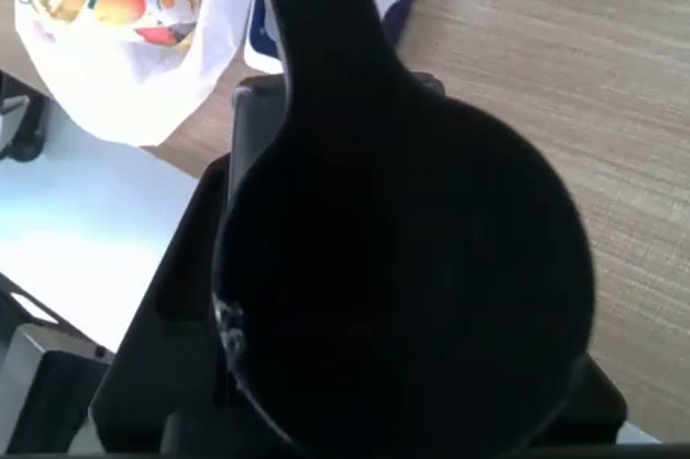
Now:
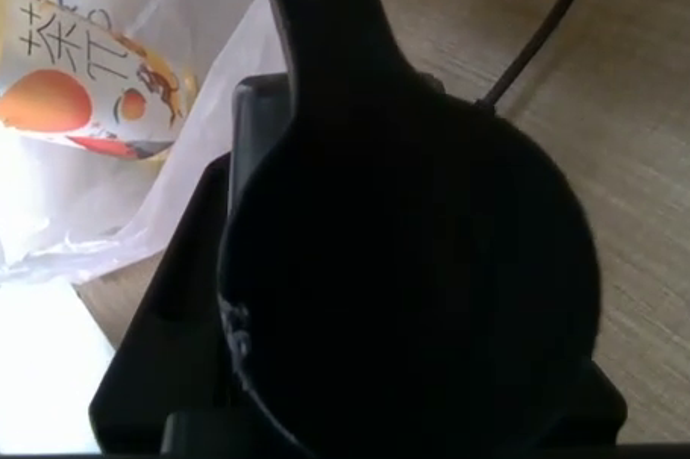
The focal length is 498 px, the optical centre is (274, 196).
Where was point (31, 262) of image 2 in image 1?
[129, 121]
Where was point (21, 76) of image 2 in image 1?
out of view
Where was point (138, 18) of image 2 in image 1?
out of view
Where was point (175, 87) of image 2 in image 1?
out of view
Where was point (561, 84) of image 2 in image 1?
out of view
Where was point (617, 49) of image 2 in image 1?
out of view
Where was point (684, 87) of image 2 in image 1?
out of view
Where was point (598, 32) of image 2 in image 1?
out of view
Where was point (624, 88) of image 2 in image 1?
out of view
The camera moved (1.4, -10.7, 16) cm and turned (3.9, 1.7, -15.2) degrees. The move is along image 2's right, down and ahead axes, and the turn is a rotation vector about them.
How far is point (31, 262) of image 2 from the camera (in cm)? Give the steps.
In image 1: (129, 121)
Lens distortion: small
Without the rotation = (129, 121) rotated by (-3.9, -1.7, 15.2) degrees = (135, 117)
Disparity in y = 117 - 262 = -145 px
Pixels from centre = 117 - 196 = -79 px
Depth = (focal length * move down - pixels from centre * move ahead) / disparity = (498 * (-10.7) - (-79) * 16) / (-145) = (-5328.6 - (-1264)) / (-145) = -4064.6 / (-145) = 28.0 cm
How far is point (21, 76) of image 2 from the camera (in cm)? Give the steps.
In image 1: out of view, so can't triangulate
Depth: about 21.0 cm
